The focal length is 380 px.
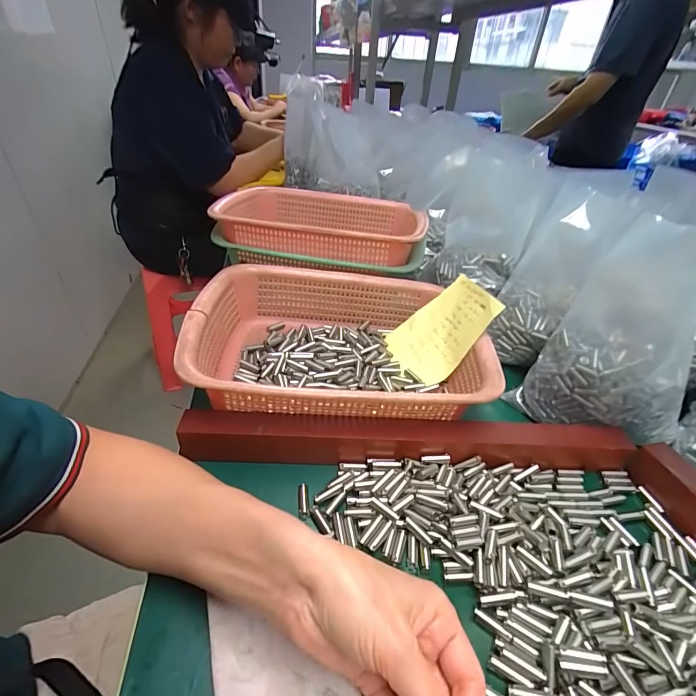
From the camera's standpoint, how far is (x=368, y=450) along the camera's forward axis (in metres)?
0.340

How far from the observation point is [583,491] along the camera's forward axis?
334 millimetres

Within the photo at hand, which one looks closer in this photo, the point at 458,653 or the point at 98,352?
the point at 458,653

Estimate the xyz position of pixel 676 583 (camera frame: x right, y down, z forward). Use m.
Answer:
(0.241, 0.172, 0.276)

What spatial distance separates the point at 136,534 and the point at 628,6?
165.1 centimetres

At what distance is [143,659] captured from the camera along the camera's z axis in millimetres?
219

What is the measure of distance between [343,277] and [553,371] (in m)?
0.262

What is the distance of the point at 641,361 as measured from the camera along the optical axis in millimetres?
350

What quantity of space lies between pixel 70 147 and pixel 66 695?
124.1 cm

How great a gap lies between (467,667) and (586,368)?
0.265 metres

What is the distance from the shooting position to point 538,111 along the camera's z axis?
4.755ft

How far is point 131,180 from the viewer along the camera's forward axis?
1.000m

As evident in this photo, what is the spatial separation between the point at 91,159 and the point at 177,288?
405mm

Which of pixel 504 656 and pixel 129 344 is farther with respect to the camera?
pixel 129 344

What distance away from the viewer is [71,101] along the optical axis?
0.958 meters

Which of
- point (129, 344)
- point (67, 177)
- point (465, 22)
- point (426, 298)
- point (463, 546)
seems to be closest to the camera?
point (463, 546)

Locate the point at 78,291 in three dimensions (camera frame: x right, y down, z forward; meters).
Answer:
(-1.050, -0.221, 1.472)

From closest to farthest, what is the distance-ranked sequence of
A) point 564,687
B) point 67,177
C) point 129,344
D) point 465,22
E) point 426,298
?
point 564,687 < point 426,298 < point 67,177 < point 465,22 < point 129,344

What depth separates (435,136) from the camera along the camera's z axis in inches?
30.84

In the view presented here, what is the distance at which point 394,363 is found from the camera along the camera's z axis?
43.6 centimetres

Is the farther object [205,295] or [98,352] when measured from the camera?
[98,352]

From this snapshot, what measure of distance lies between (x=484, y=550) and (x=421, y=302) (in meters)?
0.299

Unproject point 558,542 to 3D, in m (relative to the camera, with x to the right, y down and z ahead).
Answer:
(0.154, 0.142, 0.275)
